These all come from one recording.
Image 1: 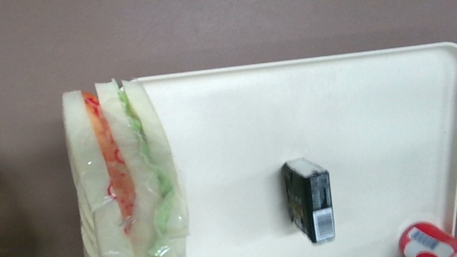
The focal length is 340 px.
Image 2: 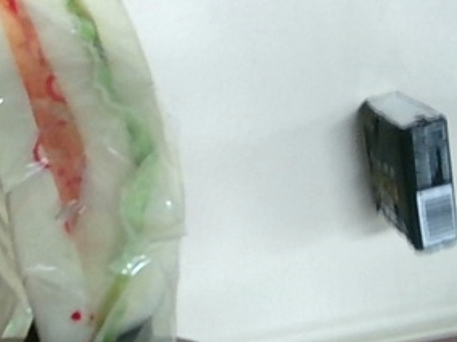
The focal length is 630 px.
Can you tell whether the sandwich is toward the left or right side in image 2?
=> left
